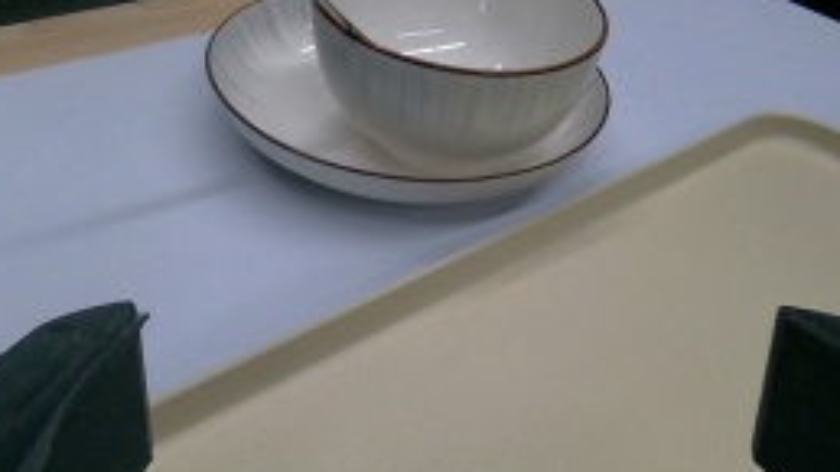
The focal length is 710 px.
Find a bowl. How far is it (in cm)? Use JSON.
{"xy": [463, 76], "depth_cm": 23.5}
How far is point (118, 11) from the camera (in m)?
0.441
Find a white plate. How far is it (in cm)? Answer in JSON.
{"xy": [291, 122], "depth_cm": 32.2}
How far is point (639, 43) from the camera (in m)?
0.427
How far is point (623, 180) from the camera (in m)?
0.295
